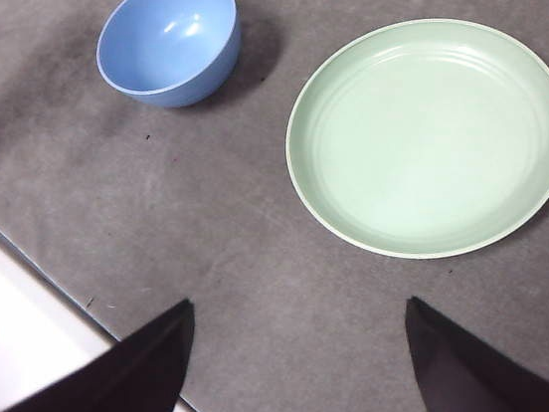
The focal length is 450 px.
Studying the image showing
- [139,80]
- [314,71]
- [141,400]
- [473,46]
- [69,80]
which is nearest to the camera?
[141,400]

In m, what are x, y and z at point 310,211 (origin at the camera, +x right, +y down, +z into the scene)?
(0.029, 0.004, 0.354)

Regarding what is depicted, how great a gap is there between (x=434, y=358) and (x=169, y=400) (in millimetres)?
61

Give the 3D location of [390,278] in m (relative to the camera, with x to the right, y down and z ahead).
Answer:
(0.082, 0.051, 0.315)

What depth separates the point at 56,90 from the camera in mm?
502

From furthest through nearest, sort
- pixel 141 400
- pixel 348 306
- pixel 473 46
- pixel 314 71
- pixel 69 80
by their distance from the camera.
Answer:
pixel 69 80, pixel 314 71, pixel 473 46, pixel 348 306, pixel 141 400

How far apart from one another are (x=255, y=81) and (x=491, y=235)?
25.0cm

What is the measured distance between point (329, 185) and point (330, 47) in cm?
14.3

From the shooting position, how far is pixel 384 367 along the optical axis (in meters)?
0.294

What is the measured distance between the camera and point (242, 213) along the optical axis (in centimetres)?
37.2

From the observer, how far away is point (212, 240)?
0.371m

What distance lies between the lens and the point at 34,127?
0.488 metres

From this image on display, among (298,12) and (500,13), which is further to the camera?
(298,12)

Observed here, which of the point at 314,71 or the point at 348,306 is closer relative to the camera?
the point at 348,306

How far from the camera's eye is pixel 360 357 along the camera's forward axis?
0.301 metres

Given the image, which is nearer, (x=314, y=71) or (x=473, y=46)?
(x=473, y=46)

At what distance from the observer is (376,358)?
0.298 metres

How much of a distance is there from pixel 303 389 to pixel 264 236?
0.117 metres

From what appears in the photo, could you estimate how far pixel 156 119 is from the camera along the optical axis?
441mm

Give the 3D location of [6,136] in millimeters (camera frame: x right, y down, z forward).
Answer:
(-285, -74, 496)

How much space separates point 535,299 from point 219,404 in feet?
0.736

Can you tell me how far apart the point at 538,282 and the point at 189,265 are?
0.836ft

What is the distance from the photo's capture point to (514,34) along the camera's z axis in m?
0.357
